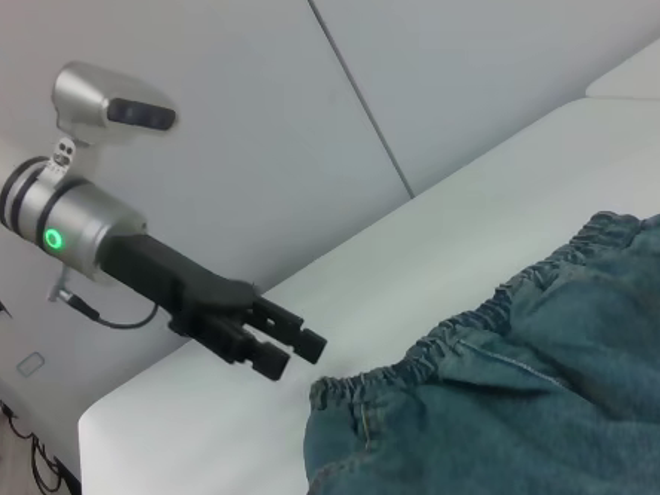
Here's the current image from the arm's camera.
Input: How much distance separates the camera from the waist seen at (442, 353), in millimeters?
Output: That's 539 mm.
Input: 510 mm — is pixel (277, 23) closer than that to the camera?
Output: no
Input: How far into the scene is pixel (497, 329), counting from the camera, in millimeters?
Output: 543 mm from the camera.
